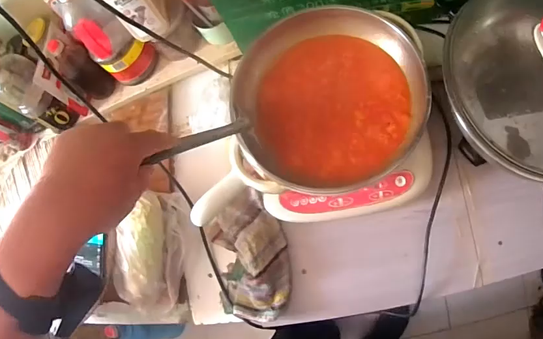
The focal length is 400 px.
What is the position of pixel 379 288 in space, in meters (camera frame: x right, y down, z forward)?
(0.167, 0.193, 0.610)

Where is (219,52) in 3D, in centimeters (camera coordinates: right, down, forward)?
(-10.4, -22.2, 74.6)

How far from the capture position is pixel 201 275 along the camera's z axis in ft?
2.299

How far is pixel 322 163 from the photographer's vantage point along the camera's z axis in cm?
58.7

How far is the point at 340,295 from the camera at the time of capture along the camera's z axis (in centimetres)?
62.5

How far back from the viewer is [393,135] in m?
0.570

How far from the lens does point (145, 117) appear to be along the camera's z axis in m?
0.779

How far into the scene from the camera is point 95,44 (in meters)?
0.635

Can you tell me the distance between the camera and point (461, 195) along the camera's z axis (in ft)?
2.029

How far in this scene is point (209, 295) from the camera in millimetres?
689

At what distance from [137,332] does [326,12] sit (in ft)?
3.634

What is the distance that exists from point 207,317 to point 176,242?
0.471 ft

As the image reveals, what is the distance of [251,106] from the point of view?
2.050 feet

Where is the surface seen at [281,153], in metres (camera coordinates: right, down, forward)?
(0.016, -0.024, 0.605)
